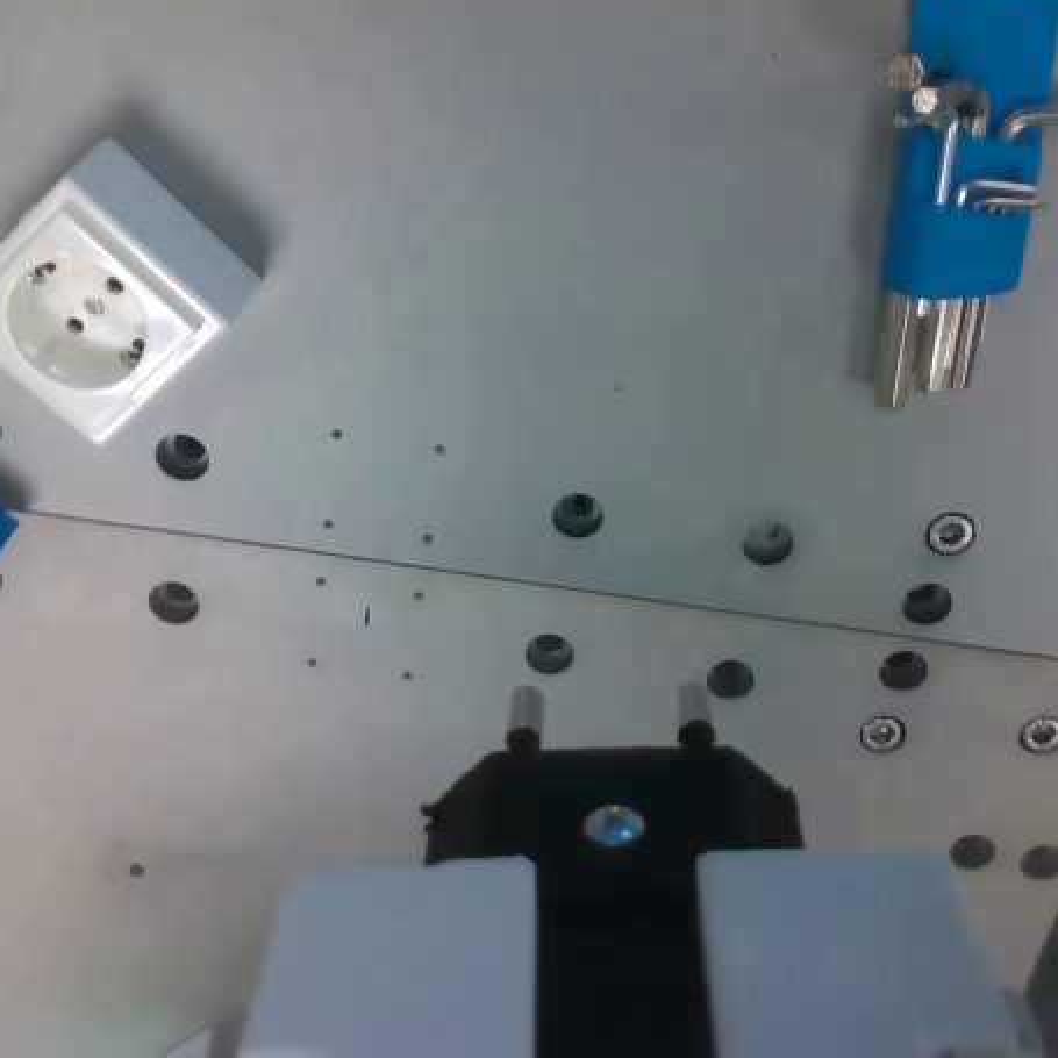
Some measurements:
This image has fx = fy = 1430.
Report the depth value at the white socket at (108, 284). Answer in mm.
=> 432
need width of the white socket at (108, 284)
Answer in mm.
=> 74
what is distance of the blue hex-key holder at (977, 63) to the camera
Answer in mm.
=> 427
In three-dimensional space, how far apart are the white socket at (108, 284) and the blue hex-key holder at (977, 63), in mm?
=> 267
